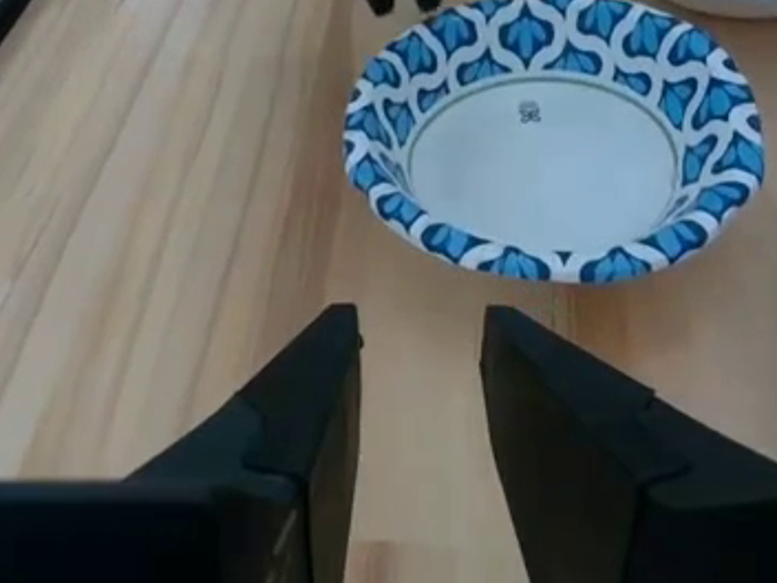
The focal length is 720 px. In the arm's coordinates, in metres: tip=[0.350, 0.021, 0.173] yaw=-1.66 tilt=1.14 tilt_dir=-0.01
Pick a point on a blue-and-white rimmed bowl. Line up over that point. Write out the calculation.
Blue-and-white rimmed bowl: pixel (555, 142)
Spot straight below the gripper: below the image
Error right in the image ≈ 0.057 m
Error up in the image ≈ 0.209 m
Image right, in the arm's axes = (cos(yaw), sin(yaw)) = (cos(-1.66), sin(-1.66)) = (-0.089, -0.996)
Image up, in the arm's axes = (-sin(yaw), cos(yaw)) = (0.996, -0.089)
Move = error right × image right + error up × image up = 0.057 × (-0.089, -0.996) + 0.209 × (0.996, -0.089) = (0.203, -0.075) m
Target = tip + move = (0.350, 0.021) + (0.203, -0.075) = (0.553, -0.054) m
Distance to move = √(0.203² + (-0.075)²) = 0.216 m
Lined up already (within 0.02 m)? 0.216 ≥ 0.02, so no
